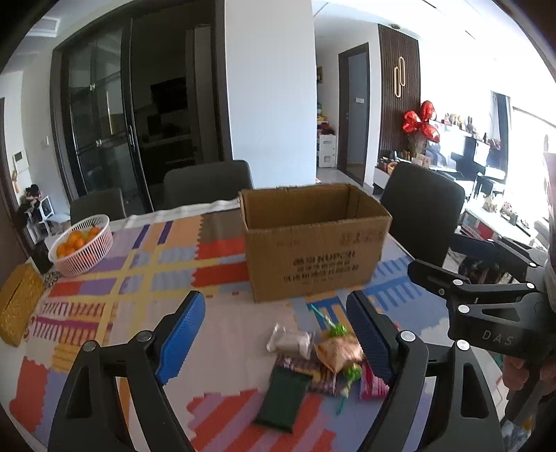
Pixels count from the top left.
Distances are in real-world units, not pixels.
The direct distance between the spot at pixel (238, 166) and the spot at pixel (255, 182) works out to 68.1 cm.
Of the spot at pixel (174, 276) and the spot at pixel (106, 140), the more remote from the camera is the spot at pixel (106, 140).
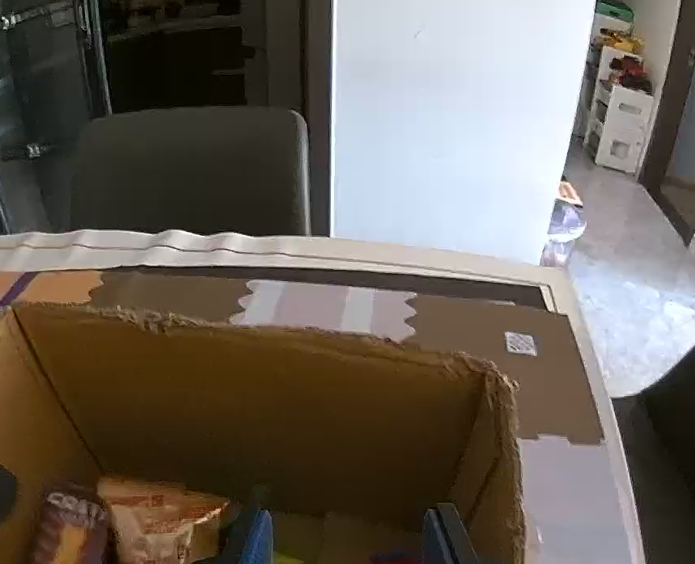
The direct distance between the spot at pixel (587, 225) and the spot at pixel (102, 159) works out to 225.7 cm.
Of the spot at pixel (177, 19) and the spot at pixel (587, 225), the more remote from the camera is the spot at pixel (177, 19).
